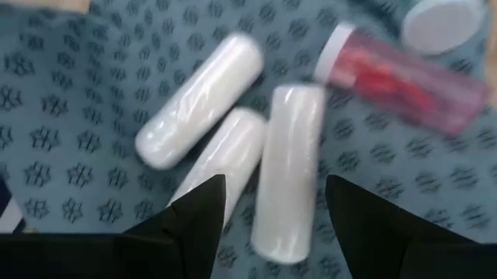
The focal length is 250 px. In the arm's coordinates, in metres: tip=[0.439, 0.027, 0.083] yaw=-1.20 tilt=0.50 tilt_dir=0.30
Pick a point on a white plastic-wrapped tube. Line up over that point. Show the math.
White plastic-wrapped tube: at (230, 156)
Where the gripper would land: (271, 185)
Offset right in the image ≈ -0.019 m
Offset up in the image ≈ 0.014 m
Image right, in the arm's axes = (cos(yaw), sin(yaw)) = (cos(-1.20), sin(-1.20)) = (0.362, -0.932)
Image up, in the arm's axes = (-sin(yaw), cos(yaw)) = (0.932, 0.362)
Move = offset right × image right + offset up × image up = -0.019 × (0.362, -0.932) + 0.014 × (0.932, 0.362) = (0.006, 0.023) m
New position = tip + move = (0.439, 0.027) + (0.006, 0.023) = (0.445, 0.050) m
Distance to move = √(0.006² + 0.023²) = 0.024 m
Lined up before the move (within 0.02 m)? 0.024 ≥ 0.02, so no
